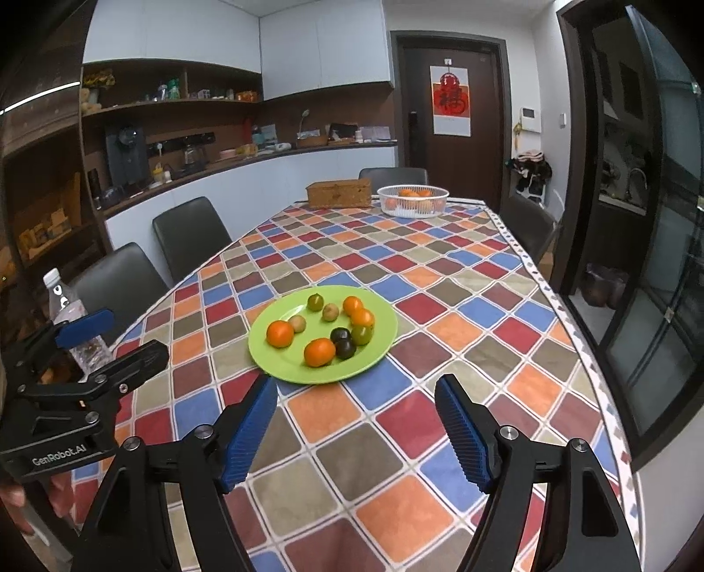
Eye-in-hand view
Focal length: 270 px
1. Depth check: which is nearer the camera, the surface at (396, 306) or the surface at (177, 219)?
A. the surface at (396, 306)
B. the surface at (177, 219)
A
2. Depth check: which is nearer the camera, the surface at (291, 144) or the surface at (256, 508)?
A. the surface at (291, 144)
B. the surface at (256, 508)
B
3. camera to the surface at (519, 165) distance pls
A. 74.1 cm
B. 162.5 cm
B
4. What's the camera-distance offset of the surface at (296, 155) beyond the surface at (253, 394)?
A. 177.1 cm
B. 387.9 cm
C. 80.9 cm
A
5. Any idea how far the surface at (519, 165) is from the surface at (396, 306)?
A. 42.7 cm
B. 92.3 cm
C. 199.6 cm
D. 431.7 cm
C
